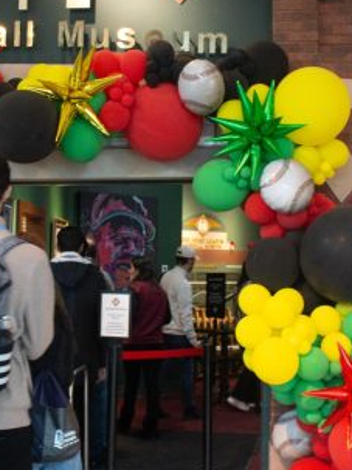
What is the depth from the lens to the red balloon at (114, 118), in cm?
546.5
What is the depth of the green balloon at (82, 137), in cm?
557.4
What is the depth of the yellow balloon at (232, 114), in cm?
536.7
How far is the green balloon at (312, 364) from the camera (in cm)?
494.9
